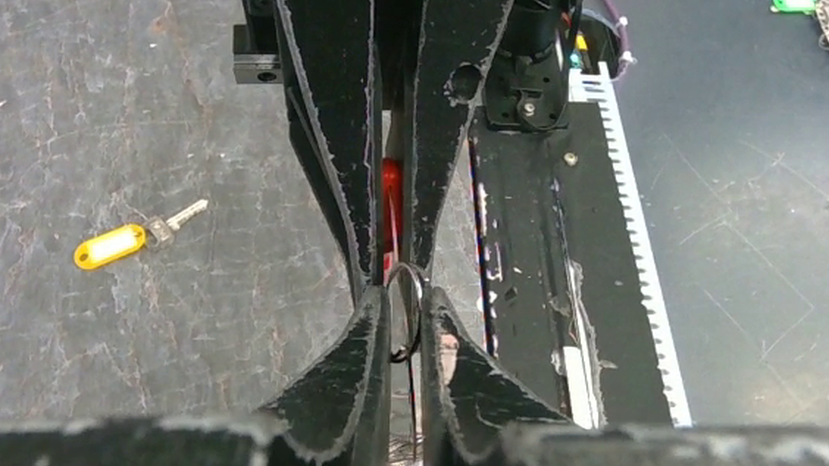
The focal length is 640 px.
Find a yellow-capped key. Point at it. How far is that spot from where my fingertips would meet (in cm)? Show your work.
Where the fingertips would meet: pixel (405, 300), depth ~ 14.9 cm
Yellow-capped key: pixel (121, 241), depth ~ 43.8 cm
Ahead = object depth - fingertip depth = 43.8 - 14.9 = 28.9 cm
Right of the fingertips ~ -20.1 cm
Down from the fingertips ~ -0.4 cm
Distance = sqrt(ahead**2 + right**2 + down**2) = sqrt(28.9**2 + (-20.1)**2 + (-0.4)**2) = 35.2 cm
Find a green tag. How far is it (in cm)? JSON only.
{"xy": [791, 2], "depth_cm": 63.0}
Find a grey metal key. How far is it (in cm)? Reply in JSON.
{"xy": [163, 227], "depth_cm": 45.2}
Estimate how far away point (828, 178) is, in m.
0.526
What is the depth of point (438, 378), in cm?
9.4
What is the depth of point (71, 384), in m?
0.392
